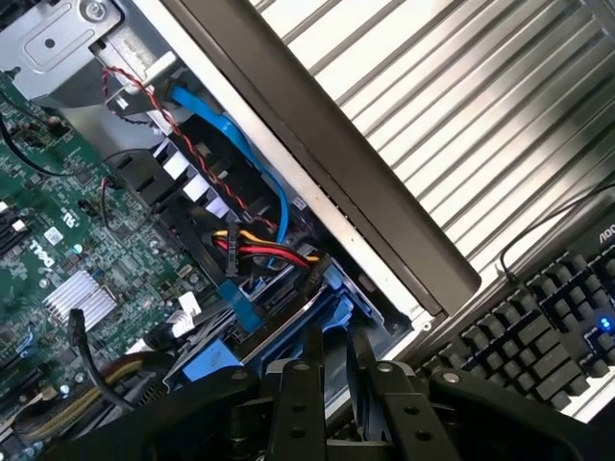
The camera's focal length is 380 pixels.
Would you say pixel 224,423 lies more than 0.05 m from where the camera is?
=> yes
Estimate how far from the lens pixel 393,327 is. (in m) Answer in a sentence.
=> That's 0.214 m.
How far into the scene is pixel 480,401, counting from the camera in m? Tell me briefly.
=> Maybe 0.093 m.
Along the viewing direction, how far away is pixel 497,217 in m? Tell me briefly.
=> Looks like 0.391 m.
is pixel 118,13 further away than 0.4 m from cam
=> no
Distance of pixel 428,147 from the lens in m? Tell me briefly.
=> Maybe 0.383 m.
What is the distance between the camera and pixel 90,149 in m? Tell me briefly.
=> Close to 0.334 m.
How far is pixel 393,327 located from pixel 90,149 in m? Tell me briefly.
=> Approximately 0.299 m.
